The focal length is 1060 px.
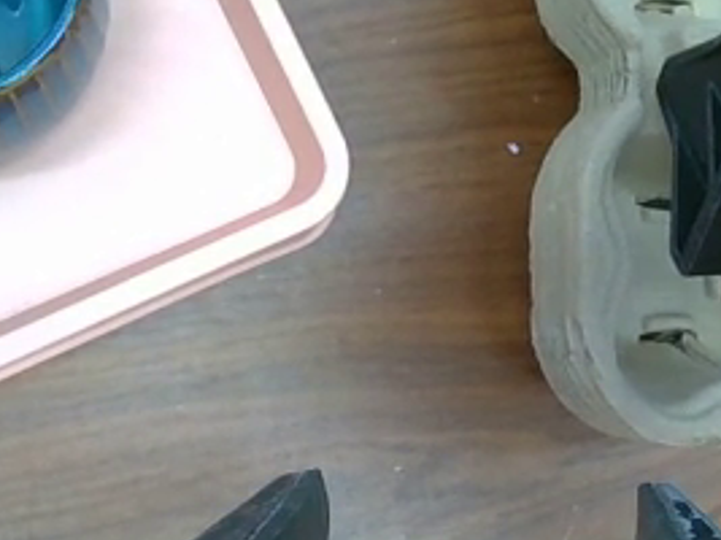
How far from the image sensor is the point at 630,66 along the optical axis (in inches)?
11.70

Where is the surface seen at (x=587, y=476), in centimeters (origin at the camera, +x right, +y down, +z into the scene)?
(8.0, 7.3, 36.1)

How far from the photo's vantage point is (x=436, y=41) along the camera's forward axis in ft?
1.172

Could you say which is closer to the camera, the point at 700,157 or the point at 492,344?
the point at 700,157

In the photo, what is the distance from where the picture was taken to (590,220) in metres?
0.286

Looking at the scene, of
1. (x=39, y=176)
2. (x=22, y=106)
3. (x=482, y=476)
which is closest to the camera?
(x=22, y=106)

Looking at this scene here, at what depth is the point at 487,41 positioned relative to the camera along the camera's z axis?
0.362 meters

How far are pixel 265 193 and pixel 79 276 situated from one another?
0.188 feet

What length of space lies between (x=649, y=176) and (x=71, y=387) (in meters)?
0.182

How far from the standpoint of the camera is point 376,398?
13.56 inches

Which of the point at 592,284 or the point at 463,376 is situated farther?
the point at 463,376

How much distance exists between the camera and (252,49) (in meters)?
0.318

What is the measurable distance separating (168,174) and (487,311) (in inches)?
4.42

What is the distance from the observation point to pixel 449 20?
14.13 inches

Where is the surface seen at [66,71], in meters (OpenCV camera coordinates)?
(-0.067, -0.046, 0.261)

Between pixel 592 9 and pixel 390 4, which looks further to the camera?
pixel 390 4

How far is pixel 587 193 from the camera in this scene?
0.287 metres

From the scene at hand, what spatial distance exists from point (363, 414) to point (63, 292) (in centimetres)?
9.8

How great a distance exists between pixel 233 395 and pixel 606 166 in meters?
0.134

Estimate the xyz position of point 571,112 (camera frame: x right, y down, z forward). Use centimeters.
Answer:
(7.5, -5.6, 36.9)

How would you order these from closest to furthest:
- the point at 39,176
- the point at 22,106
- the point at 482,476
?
the point at 22,106
the point at 39,176
the point at 482,476

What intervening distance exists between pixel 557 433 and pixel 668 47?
13.6cm

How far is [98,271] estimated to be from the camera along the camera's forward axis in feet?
1.017
